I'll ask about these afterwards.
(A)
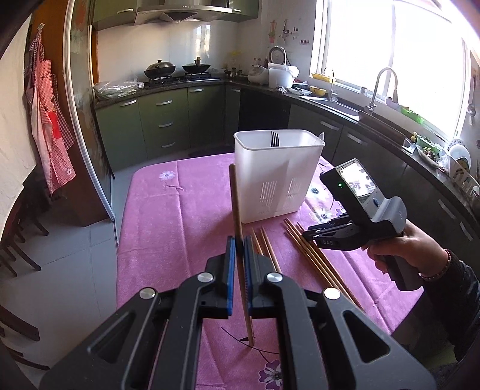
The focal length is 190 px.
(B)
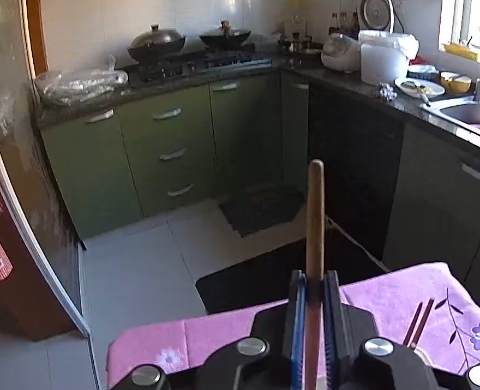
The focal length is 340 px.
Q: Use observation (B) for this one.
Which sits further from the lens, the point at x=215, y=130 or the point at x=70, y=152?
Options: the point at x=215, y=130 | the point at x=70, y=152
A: the point at x=215, y=130
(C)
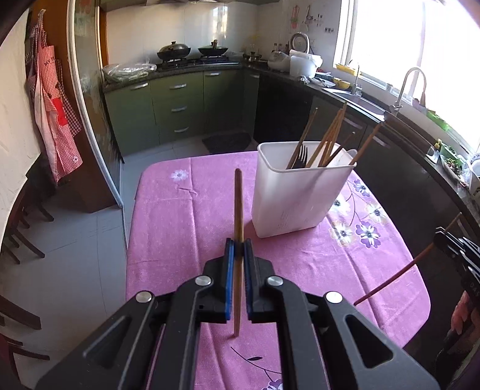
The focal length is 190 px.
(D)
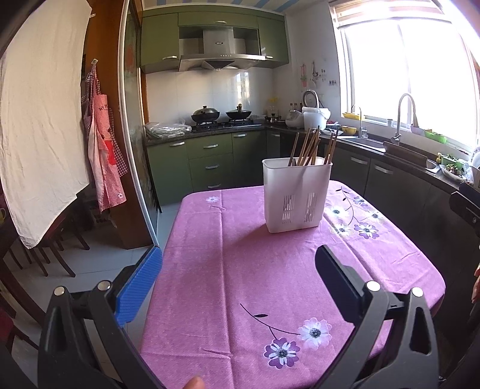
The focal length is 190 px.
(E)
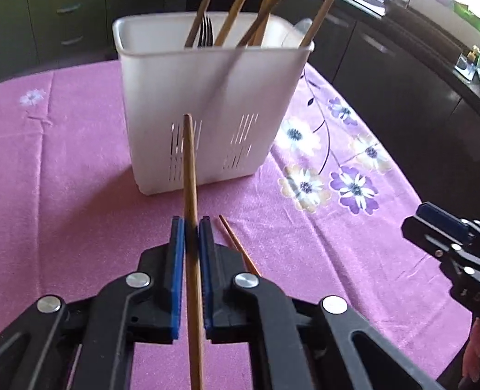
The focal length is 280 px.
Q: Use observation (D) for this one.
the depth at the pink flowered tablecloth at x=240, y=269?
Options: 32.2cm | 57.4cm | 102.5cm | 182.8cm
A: 32.2cm
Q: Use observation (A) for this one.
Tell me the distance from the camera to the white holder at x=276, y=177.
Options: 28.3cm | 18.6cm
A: 28.3cm
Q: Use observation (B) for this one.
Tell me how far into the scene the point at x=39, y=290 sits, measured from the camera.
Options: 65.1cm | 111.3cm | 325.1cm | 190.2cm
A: 111.3cm
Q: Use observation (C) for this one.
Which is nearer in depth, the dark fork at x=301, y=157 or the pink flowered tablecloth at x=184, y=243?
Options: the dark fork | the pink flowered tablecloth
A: the dark fork
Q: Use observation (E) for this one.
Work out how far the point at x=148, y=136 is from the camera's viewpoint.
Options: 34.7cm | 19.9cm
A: 19.9cm
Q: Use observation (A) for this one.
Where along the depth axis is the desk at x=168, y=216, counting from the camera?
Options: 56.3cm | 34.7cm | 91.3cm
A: 34.7cm
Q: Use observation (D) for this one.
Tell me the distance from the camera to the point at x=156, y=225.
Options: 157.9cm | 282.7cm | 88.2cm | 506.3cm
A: 157.9cm
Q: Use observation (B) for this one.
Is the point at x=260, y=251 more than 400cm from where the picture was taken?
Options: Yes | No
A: No
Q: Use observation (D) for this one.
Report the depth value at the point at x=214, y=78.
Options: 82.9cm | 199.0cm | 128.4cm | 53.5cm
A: 199.0cm
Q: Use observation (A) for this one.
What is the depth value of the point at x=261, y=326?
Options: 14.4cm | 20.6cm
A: 20.6cm
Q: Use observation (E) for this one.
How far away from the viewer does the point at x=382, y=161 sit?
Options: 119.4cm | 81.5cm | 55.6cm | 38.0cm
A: 38.0cm
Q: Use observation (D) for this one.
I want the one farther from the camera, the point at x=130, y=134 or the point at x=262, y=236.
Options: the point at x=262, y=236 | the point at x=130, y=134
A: the point at x=130, y=134
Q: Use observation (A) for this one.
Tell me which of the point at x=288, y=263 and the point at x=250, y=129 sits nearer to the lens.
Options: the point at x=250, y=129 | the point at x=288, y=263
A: the point at x=288, y=263
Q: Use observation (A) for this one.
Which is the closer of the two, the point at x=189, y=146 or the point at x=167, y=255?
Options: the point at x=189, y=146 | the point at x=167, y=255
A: the point at x=167, y=255
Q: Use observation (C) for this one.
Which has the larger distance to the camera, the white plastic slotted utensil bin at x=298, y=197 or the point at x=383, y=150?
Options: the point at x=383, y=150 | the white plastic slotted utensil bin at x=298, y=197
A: the point at x=383, y=150
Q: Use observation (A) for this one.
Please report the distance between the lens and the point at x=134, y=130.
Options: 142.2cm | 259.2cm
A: 142.2cm
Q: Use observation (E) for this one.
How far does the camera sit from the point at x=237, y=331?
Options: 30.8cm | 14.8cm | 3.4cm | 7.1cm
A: 7.1cm
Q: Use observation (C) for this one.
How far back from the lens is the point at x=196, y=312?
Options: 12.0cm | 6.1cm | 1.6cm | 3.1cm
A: 6.1cm
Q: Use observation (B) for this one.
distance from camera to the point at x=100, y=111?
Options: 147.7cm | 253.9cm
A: 147.7cm
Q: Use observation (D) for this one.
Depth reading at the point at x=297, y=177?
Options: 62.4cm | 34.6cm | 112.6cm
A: 34.6cm
